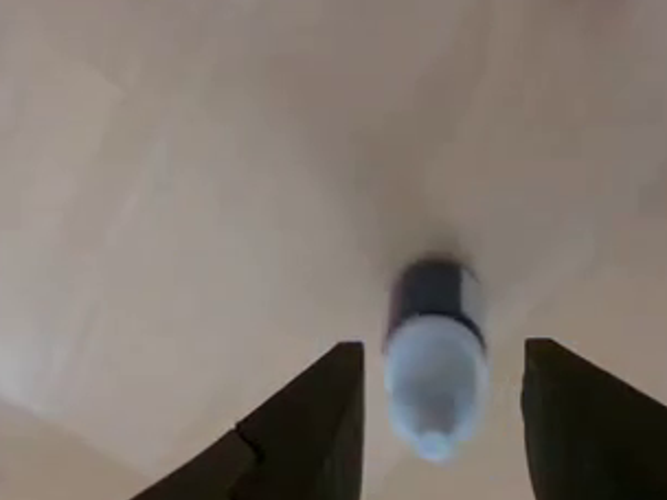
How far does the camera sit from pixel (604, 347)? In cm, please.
15.2 centimetres
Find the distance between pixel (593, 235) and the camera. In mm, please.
141 millimetres
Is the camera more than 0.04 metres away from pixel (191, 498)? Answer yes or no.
yes
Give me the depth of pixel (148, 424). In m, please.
0.174 metres
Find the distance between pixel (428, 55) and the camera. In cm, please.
13.1 centimetres
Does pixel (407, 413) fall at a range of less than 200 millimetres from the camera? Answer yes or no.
yes
